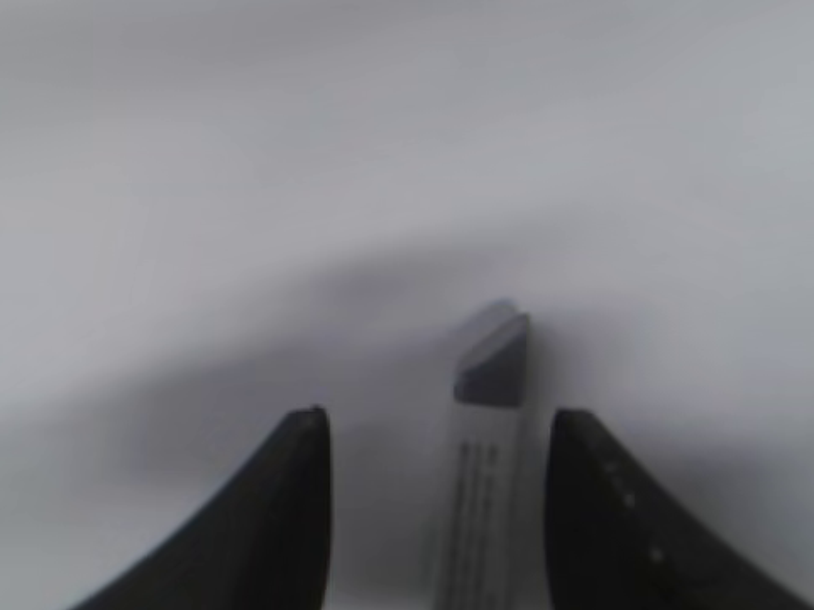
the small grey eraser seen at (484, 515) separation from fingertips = 0.010 m
